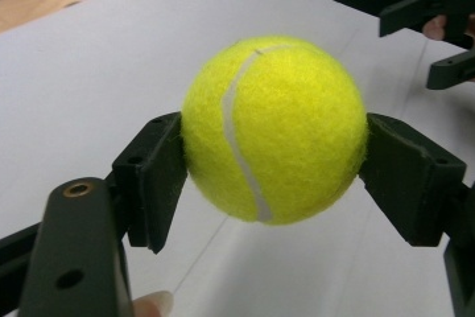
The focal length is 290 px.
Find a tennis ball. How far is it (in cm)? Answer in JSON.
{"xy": [275, 123], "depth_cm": 6.9}
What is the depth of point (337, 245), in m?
0.206
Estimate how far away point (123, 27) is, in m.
0.328
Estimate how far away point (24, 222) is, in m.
0.182
